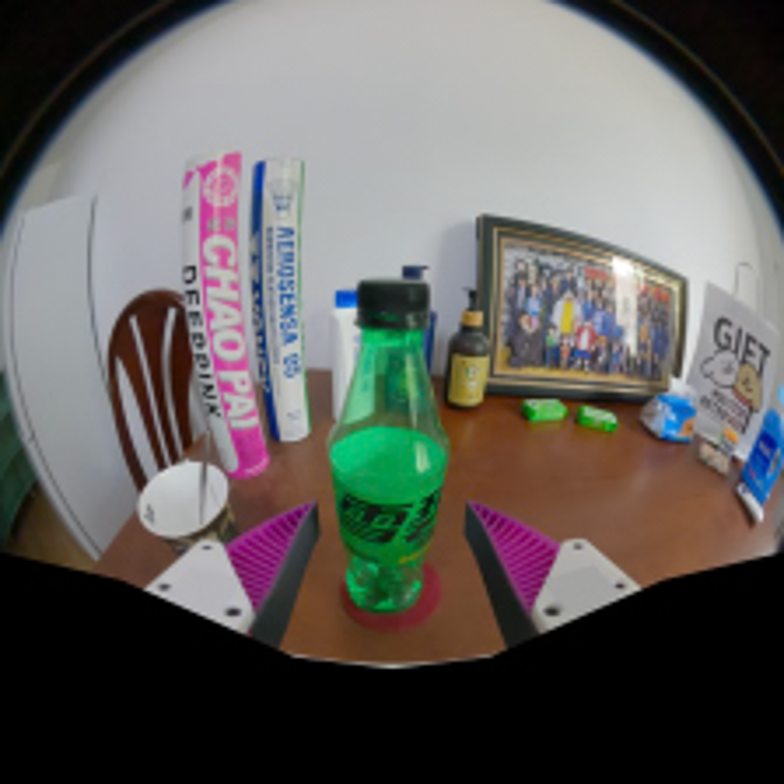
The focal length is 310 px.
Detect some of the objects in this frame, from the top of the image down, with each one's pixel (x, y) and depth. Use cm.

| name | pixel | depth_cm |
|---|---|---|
| pink shuttlecock tube | [211, 187] | 20.7 |
| framed group photo | [572, 316] | 54.2 |
| brown wooden chair | [148, 341] | 55.3 |
| green candy packet | [533, 407] | 50.9 |
| green candy packet | [589, 418] | 48.1 |
| green plastic bottle | [386, 446] | 13.3 |
| white paper cup | [169, 505] | 21.5 |
| red round coaster | [428, 600] | 22.2 |

